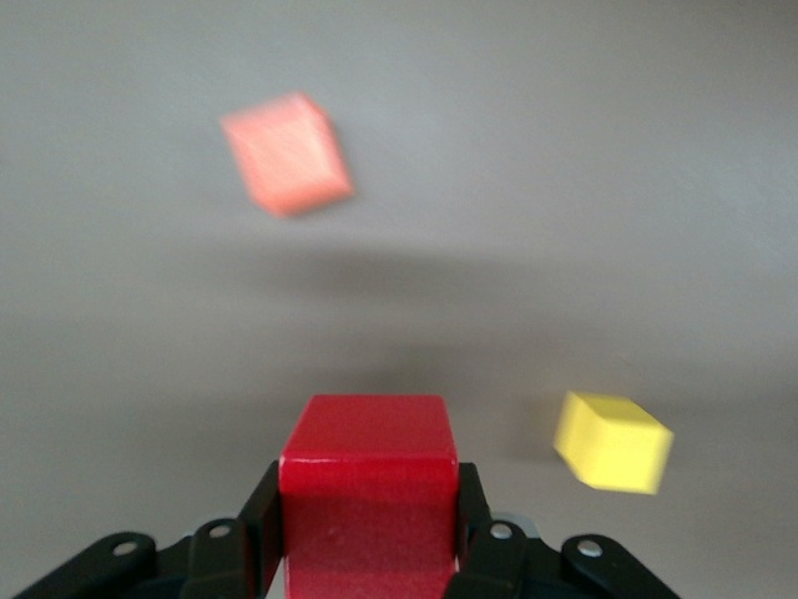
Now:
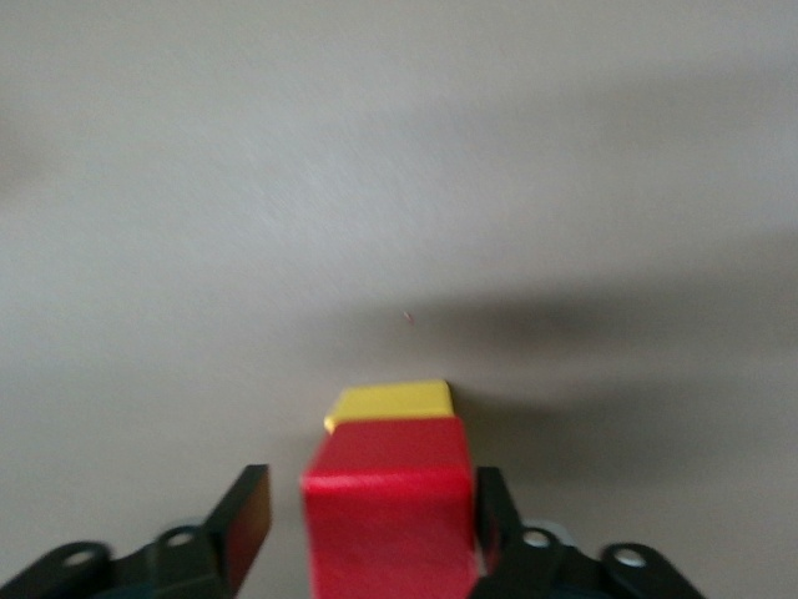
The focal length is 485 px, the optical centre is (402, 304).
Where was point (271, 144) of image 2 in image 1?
[598, 232]
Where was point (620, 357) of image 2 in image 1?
[735, 399]
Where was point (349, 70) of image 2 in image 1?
[658, 202]
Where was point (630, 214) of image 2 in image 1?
[770, 324]
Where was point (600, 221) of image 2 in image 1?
[754, 324]
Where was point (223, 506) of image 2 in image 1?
on the gripper
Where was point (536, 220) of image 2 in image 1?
[723, 315]
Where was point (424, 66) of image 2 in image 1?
[699, 213]
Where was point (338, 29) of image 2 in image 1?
[661, 176]
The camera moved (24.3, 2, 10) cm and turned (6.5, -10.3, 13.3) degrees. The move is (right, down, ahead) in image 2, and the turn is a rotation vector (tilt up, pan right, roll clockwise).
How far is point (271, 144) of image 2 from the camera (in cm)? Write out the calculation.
Match in image 1: (598, 232)
Lens distortion: small
With the camera's turn undone = (598, 232) rotated by (-6.5, 10.3, -13.3) degrees = (686, 226)
Shift in x = 686 - 271 = 415 px
Pixels from centre = 686 - 402 = 284 px
Depth = (focal length * move right - pixels from centre * move ahead) / shift = (485 * 24.3 - 284 * 10) / 415 = (11785.5 - 2840) / 415 = 8945.5 / 415 = 21.6 cm
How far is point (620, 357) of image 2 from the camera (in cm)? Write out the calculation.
Match in image 1: (735, 399)
Lens distortion: small
With the camera's turn undone = (735, 399) rotated by (-6.5, 10.3, -13.3) degrees = (916, 371)
Shift in x = 916 - 620 = 296 px
Pixels from centre = 916 - 402 = 514 px
Depth = (focal length * move right - pixels from centre * move ahead) / shift = (485 * 24.3 - 514 * 10) / 296 = (11785.5 - 5140) / 296 = 6645.5 / 296 = 22.5 cm
